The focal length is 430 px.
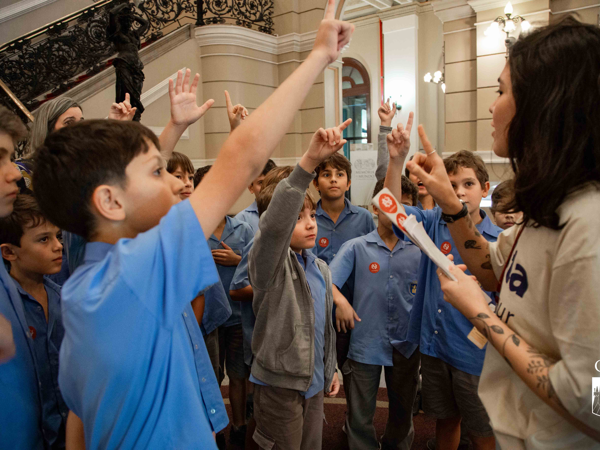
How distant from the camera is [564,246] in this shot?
863 mm

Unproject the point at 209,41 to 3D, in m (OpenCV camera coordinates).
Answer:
(-1.48, -3.01, 7.01)

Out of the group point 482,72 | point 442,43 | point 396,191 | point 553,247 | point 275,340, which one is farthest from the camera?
point 442,43

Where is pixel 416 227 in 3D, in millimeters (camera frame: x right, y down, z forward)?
(315, 5, 1149)

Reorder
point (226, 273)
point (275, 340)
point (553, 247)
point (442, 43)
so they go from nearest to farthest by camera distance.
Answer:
1. point (553, 247)
2. point (275, 340)
3. point (226, 273)
4. point (442, 43)

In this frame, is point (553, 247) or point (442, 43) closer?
point (553, 247)

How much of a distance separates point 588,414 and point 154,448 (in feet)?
2.82

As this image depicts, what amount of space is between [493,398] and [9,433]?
1.21m

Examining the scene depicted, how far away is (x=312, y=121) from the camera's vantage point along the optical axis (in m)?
7.57

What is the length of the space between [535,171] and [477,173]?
1313 millimetres

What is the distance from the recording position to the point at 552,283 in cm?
89

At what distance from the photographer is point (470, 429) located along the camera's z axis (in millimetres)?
1877

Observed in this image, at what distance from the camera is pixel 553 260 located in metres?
0.92

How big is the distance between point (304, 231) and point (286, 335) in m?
0.45

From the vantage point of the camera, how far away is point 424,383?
2047 mm

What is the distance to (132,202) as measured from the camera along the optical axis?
0.88 metres

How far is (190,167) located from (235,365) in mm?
1310

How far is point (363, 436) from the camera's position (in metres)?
2.24

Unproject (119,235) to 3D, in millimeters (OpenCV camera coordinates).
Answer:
(-374, 22, 895)

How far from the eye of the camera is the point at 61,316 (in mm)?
1256

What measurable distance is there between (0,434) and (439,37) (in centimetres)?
1166

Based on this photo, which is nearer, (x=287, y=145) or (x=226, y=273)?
(x=226, y=273)
